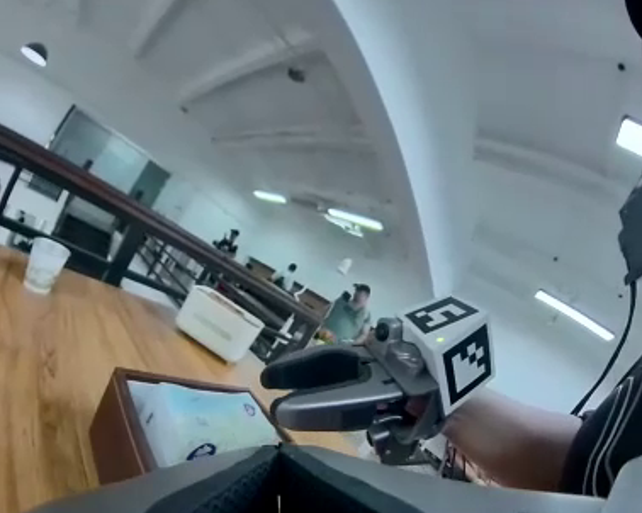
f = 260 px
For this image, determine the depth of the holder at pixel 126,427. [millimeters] 134 millimeters
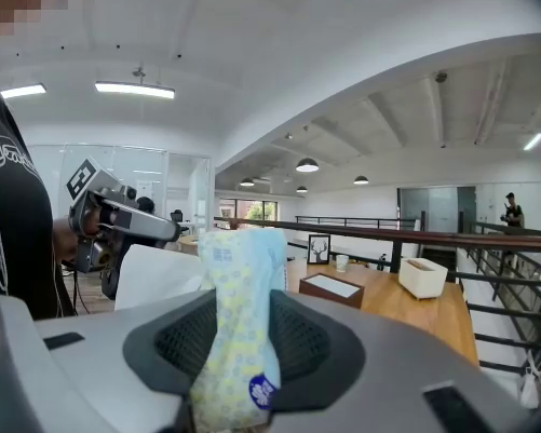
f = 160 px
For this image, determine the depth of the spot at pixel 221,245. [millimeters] 113 millimeters
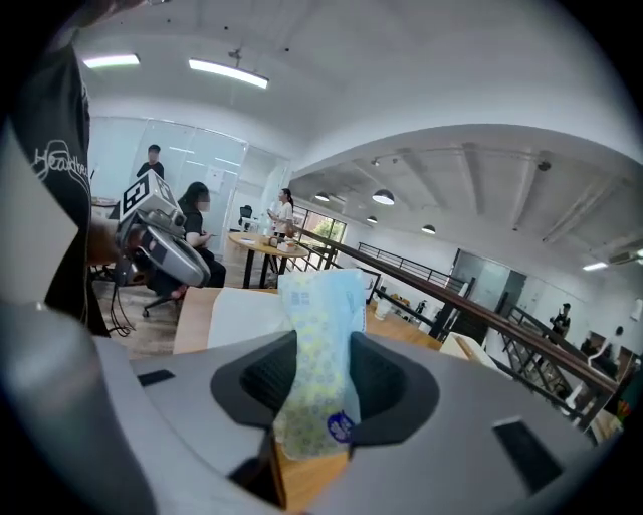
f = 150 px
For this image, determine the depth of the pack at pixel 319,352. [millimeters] 99 millimeters
